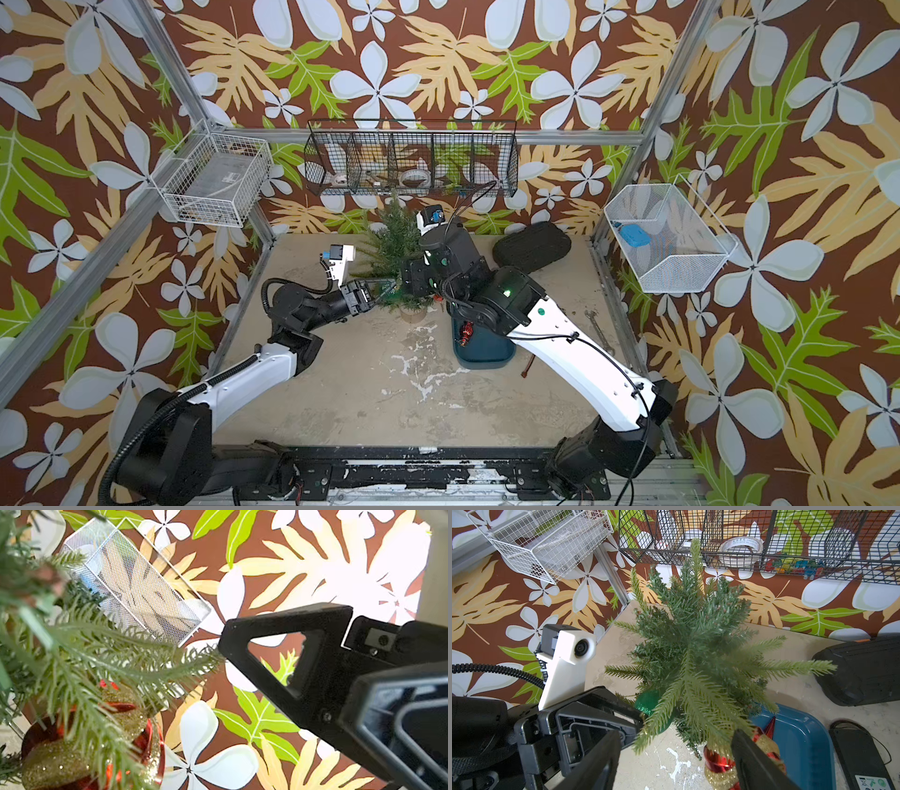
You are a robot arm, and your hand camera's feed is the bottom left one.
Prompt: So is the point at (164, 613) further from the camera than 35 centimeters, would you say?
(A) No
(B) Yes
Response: (B) Yes

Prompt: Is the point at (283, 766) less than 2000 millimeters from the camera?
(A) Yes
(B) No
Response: (A) Yes

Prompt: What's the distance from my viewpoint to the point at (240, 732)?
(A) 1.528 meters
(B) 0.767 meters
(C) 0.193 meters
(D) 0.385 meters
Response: (B) 0.767 meters

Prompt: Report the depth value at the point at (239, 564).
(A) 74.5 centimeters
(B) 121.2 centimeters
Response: (A) 74.5 centimeters

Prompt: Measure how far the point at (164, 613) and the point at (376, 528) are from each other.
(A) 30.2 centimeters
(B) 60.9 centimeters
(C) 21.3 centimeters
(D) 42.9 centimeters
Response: (D) 42.9 centimeters

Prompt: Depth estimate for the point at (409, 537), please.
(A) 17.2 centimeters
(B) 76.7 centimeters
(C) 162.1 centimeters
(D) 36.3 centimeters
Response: (B) 76.7 centimeters

